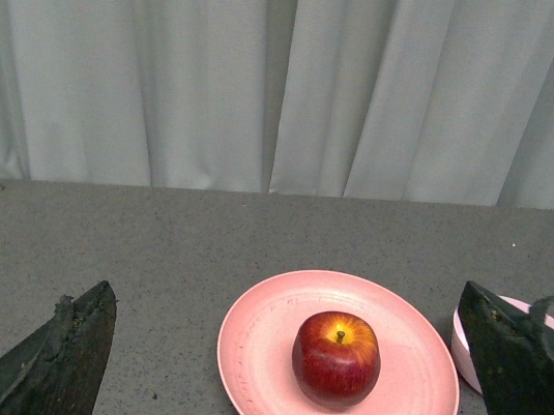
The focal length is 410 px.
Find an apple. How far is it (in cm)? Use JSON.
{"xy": [336, 362], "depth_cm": 33.6}
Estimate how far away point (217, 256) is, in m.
0.56
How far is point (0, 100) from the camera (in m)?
0.65
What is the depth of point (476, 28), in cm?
56.1
